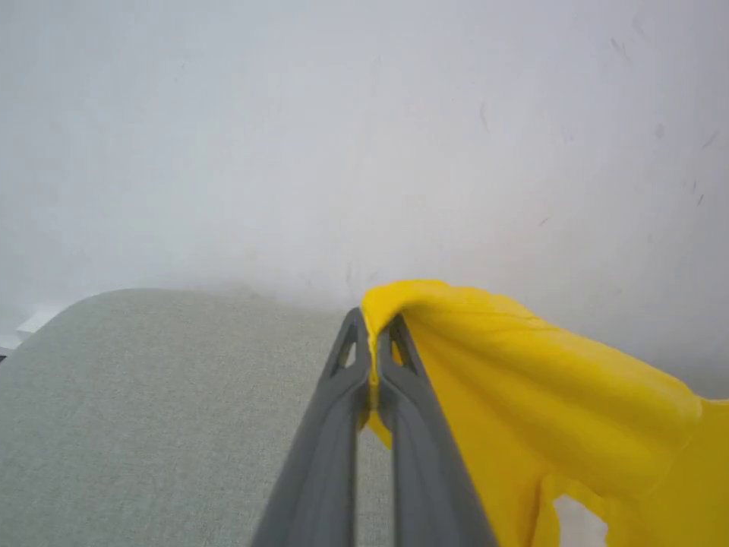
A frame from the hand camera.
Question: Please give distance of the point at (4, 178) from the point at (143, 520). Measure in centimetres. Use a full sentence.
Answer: The straight-line distance between the point at (4, 178) and the point at (143, 520) is 54.2 centimetres.

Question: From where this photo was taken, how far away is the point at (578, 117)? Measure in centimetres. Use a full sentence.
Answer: The z-distance from the camera to the point at (578, 117) is 39.3 centimetres.

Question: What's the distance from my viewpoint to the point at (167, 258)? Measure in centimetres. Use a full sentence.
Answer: The range from the camera to the point at (167, 258) is 57.2 centimetres.

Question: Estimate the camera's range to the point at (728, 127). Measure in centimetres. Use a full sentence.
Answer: The point at (728, 127) lies at roughly 37.5 centimetres from the camera.

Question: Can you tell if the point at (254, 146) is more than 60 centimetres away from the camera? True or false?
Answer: False

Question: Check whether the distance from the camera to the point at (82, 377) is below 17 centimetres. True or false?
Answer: False

